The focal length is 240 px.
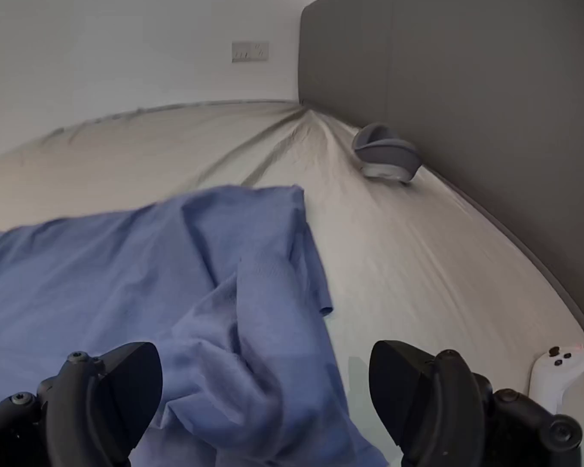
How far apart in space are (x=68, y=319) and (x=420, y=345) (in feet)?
1.020

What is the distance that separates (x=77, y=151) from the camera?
517mm

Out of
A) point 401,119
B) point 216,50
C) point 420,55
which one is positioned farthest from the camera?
point 216,50

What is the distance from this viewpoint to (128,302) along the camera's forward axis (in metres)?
0.172

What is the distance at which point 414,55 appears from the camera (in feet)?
1.301

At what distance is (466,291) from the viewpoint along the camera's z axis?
0.719 feet

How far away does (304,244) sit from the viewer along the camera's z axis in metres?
0.248

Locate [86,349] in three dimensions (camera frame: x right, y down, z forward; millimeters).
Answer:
(-165, 96, 135)

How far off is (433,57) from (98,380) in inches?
24.16

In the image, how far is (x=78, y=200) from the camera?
12.00 inches

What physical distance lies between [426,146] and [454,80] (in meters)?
0.155

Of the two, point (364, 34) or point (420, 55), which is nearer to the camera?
point (420, 55)

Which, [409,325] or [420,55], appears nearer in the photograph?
[409,325]

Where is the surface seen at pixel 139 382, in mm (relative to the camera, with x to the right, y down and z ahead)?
(-68, 69, 83)

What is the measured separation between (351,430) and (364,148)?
388 mm

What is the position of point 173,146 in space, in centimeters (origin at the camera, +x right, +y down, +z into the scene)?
(-27.1, -20.4, 49.7)

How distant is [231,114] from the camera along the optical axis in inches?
31.05

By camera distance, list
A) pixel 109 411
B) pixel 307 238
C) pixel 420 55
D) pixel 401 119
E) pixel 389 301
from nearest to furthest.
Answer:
pixel 109 411, pixel 389 301, pixel 307 238, pixel 420 55, pixel 401 119

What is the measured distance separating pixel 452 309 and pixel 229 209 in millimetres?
265

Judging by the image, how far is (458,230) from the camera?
0.310 m

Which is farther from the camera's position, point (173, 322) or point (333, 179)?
point (333, 179)

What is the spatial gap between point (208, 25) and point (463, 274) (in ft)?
4.277

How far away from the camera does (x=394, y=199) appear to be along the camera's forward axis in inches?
14.09
